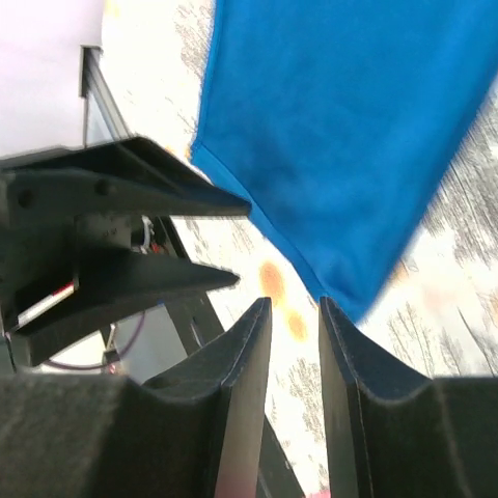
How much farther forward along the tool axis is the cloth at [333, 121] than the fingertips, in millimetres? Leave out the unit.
138

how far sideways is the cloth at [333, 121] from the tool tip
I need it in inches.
right by 0.9

